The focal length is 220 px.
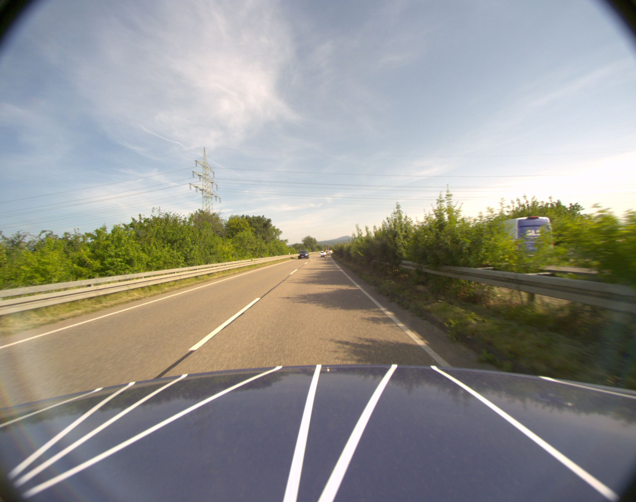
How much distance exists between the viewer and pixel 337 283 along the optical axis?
10.9m

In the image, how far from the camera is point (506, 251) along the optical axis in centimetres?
423

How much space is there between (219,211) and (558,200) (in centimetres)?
5375

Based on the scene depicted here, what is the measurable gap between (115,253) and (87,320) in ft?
22.6

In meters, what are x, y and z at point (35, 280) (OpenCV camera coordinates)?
(-12.34, 1.16, 9.70)

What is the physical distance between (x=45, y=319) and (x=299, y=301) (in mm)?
6519

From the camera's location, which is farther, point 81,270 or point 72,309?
point 81,270

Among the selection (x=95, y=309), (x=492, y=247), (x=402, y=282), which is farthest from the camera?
(x=402, y=282)

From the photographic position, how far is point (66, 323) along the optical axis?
5679 millimetres

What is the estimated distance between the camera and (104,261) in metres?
11.6

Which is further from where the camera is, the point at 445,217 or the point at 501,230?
the point at 445,217

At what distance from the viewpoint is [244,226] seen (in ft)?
183

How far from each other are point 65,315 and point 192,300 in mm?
3093

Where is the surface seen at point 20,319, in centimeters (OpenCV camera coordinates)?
(-704, 156, 526)

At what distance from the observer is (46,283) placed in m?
9.09

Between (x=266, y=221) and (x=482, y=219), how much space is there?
7626cm

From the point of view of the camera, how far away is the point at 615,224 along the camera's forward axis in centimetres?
265

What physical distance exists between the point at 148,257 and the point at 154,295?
7.32m

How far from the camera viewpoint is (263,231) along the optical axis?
7874 cm

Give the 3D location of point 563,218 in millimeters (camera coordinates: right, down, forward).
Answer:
(11042, -1566, 10092)

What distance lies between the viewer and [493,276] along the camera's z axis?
201 inches

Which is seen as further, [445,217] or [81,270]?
[81,270]

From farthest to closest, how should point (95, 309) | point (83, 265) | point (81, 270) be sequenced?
point (83, 265) → point (81, 270) → point (95, 309)
